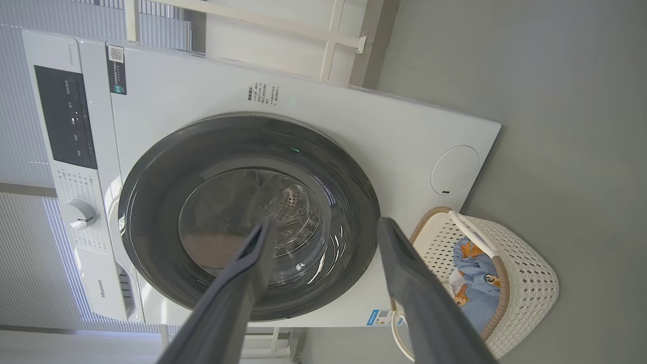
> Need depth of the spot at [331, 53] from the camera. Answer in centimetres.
114.1 cm
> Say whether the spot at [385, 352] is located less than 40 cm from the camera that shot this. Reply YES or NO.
NO
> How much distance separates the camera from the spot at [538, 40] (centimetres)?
46.2 cm
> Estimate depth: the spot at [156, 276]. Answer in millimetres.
472 mm
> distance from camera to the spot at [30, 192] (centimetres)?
112.4 cm
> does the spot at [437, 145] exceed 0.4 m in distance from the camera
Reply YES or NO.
YES
